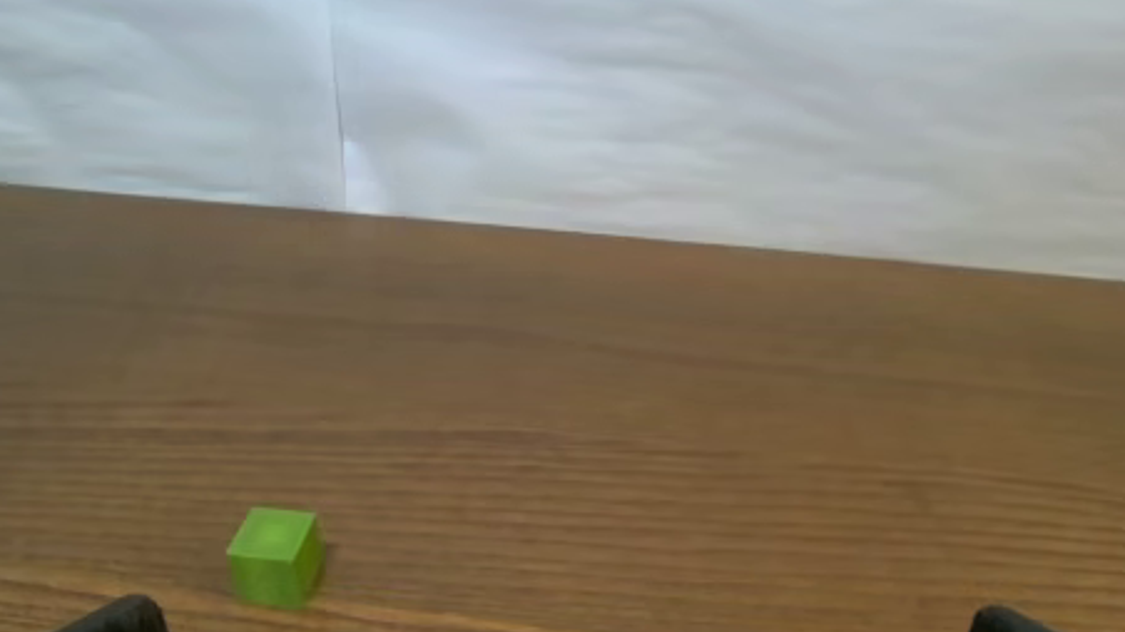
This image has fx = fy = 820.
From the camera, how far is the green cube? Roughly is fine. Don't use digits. Thirty-one centimetres
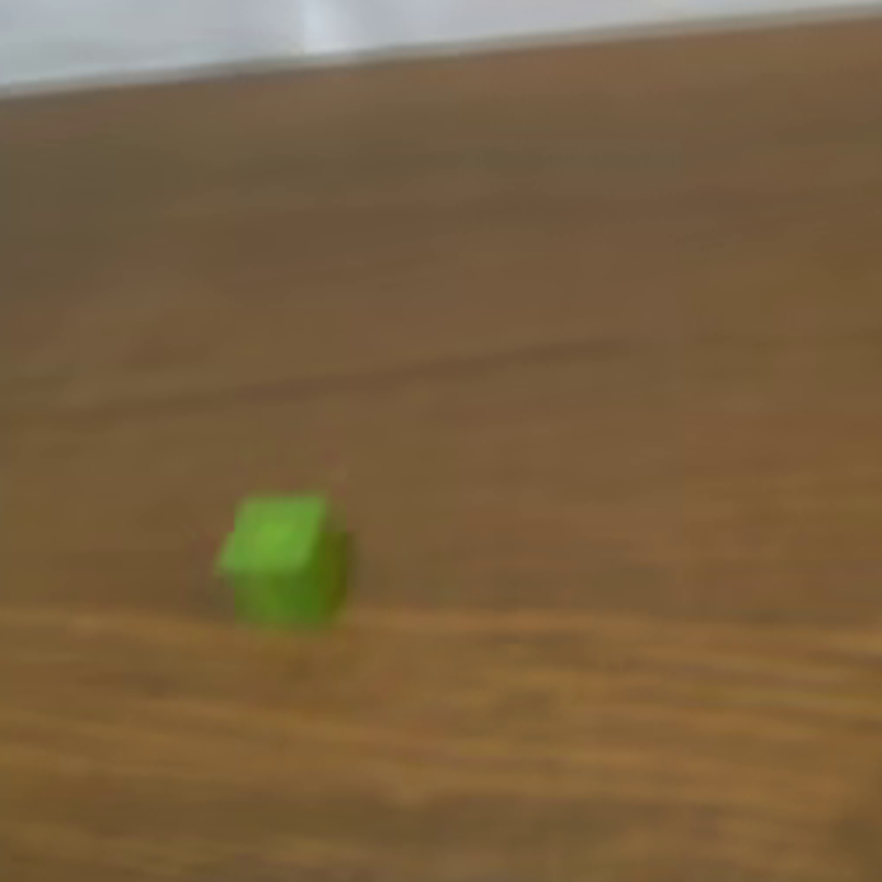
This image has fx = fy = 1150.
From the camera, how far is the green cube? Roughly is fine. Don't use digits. Thirty-two centimetres
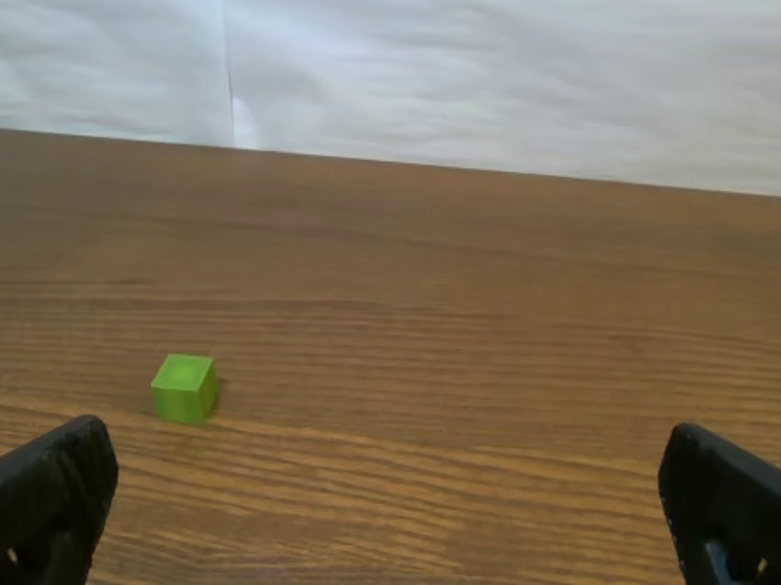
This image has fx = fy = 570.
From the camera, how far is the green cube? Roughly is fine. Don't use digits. Thirty-one centimetres
